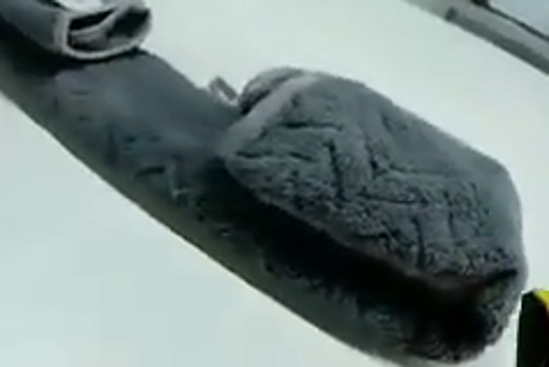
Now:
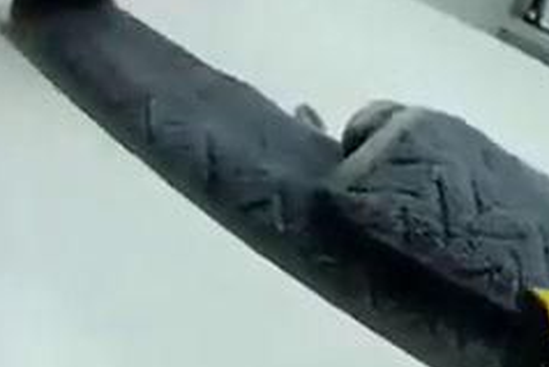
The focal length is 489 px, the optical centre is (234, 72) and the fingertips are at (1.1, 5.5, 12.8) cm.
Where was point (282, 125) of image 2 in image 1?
[187, 95]
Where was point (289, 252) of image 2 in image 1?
[187, 220]
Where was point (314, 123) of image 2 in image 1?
[227, 95]
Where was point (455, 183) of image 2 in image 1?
[348, 146]
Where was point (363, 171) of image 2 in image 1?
[253, 135]
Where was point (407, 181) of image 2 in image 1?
[298, 144]
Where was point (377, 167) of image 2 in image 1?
[268, 130]
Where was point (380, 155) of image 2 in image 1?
[271, 119]
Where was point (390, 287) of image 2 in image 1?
[285, 252]
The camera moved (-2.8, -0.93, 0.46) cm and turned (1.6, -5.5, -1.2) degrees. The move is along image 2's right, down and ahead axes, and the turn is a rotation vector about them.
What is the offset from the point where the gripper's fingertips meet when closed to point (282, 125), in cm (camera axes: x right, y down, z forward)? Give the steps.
In image 1: (187, 95)
Lens distortion: small
With the camera's turn undone = (187, 95) rotated by (-1.6, 5.5, 1.2) degrees = (233, 108)
Shift in x = 233 - 282 = -49 px
Pixels from centre = 233 - 234 = -1 px
Depth = (focal length · move right - pixels from centre · move ahead) / shift = (489 · (-2.8) - (-1) · 0.46) / (-49) = (-1369.2 - (-0.46)) / (-49) = -1368.74 / (-49) = 27.9 cm
Right of the camera = (x - centre x) · depth / focal length = (282 - 234) · 27.9 / 489 = 2.7 cm
Down from the camera = (y - centre y) · depth / focal length = (125 - 72) · 27.9 / 489 = 3.0 cm
From the fingertips = (right, down, depth) - fingertips = (2.7, 3.0, 27.9) - (1.1, 5.5, 12.8) = (1.6, -2.5, 15.1) cm
Between the fingers? no
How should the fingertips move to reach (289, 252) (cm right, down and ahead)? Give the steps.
In image 1: (187, 220)
Lens distortion: too large to triangulate
Depth by eye ≈ 20.9 cm
Right of the camera ≈ 2.5 cm
Down from the camera ≈ 8.1 cm
From the fingertips = (right, down, depth) - fingertips = (2.5, 8.1, 20.9) - (1.1, 5.5, 12.8) = (1.4, 2.6, 8.1) cm
Between the fingers? no
